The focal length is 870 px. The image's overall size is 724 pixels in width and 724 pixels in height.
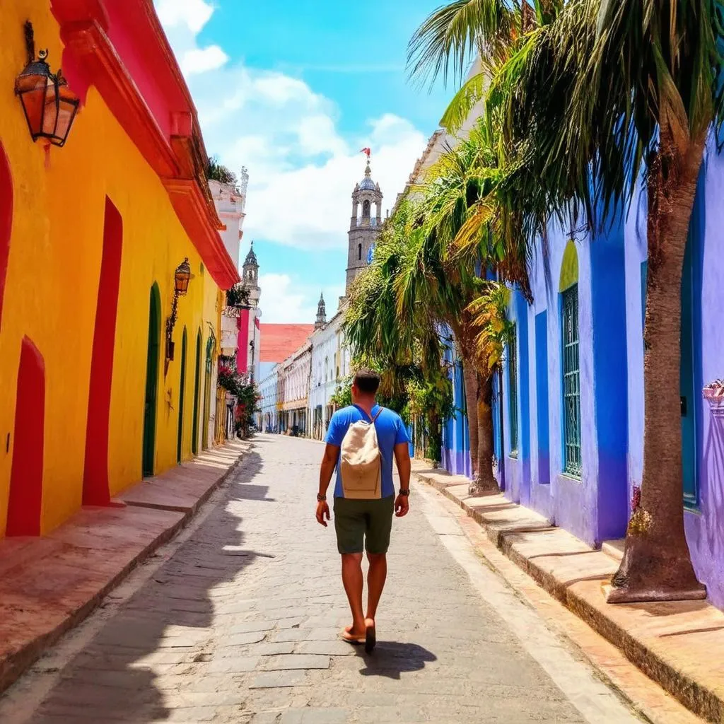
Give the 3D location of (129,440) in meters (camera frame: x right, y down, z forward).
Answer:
(-3.20, 1.07, 11.99)

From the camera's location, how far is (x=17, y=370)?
7.02 metres

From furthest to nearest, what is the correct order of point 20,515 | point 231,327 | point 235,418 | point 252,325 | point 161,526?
point 252,325
point 235,418
point 231,327
point 161,526
point 20,515

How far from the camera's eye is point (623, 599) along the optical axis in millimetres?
5949

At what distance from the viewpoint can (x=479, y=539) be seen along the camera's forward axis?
408 inches

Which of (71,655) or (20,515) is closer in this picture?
(71,655)

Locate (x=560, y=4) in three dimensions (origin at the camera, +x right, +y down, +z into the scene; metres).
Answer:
(1.46, -2.64, 6.44)

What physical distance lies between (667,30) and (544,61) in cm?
100

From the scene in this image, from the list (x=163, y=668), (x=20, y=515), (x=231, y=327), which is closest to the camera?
(x=163, y=668)

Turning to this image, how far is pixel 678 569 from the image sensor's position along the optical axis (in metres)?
5.95

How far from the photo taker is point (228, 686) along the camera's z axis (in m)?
4.45

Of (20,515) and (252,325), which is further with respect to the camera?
(252,325)

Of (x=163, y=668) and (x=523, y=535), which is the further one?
(x=523, y=535)

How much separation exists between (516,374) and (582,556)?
222 inches

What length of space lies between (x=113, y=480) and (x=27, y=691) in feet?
22.5

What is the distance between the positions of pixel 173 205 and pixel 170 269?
3.62 feet

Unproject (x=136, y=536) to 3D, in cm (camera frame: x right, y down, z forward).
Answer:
(-218, 169, 844)

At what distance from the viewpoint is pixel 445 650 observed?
5.12m

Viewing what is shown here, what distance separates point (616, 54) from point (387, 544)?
3427mm

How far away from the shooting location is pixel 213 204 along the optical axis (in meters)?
17.5

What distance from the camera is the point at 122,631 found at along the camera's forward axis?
5.53 meters

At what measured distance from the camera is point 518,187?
709 cm

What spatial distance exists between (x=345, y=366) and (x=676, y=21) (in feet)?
150
